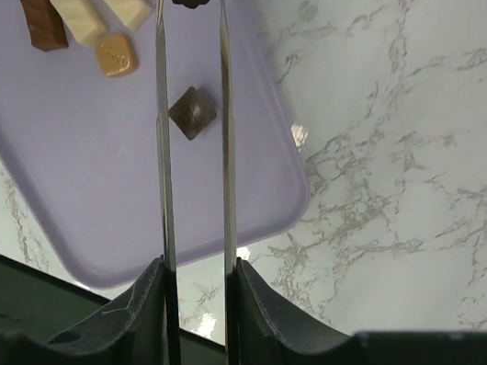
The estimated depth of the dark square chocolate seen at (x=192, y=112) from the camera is 24.7 cm.
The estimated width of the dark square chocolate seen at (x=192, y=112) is 2.6 cm.
